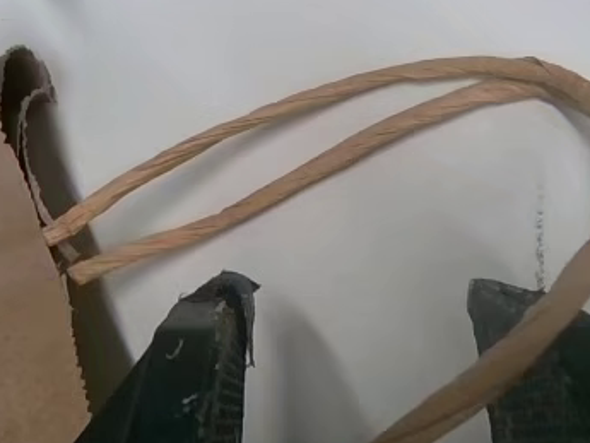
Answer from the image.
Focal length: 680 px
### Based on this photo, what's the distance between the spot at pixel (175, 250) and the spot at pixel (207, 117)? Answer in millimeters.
29

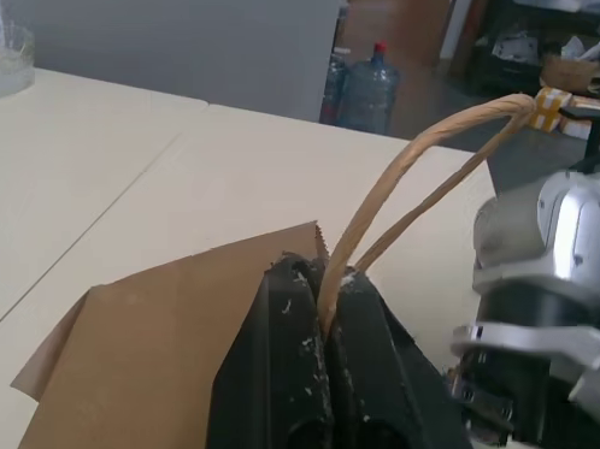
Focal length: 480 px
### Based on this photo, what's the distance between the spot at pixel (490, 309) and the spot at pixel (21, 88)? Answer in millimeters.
685

